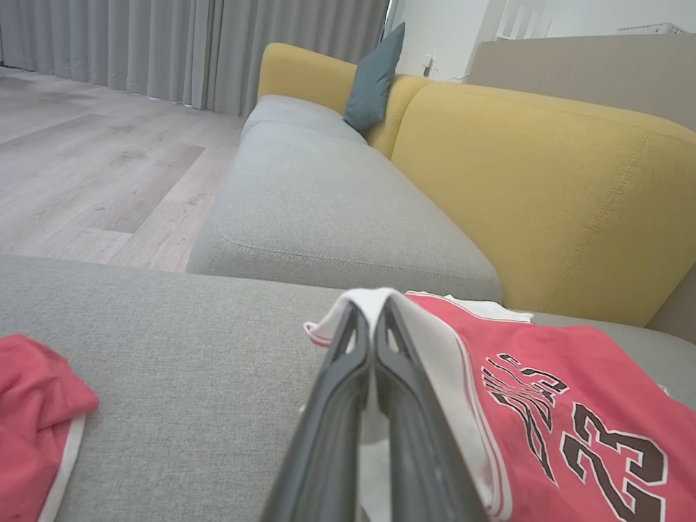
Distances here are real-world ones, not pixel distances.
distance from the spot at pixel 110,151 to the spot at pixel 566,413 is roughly 80in
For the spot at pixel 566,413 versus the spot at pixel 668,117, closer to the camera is the spot at pixel 566,413.
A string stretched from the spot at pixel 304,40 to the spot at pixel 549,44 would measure 102in.
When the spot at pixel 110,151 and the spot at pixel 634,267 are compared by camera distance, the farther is the spot at pixel 110,151.
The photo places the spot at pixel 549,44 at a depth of 45in.
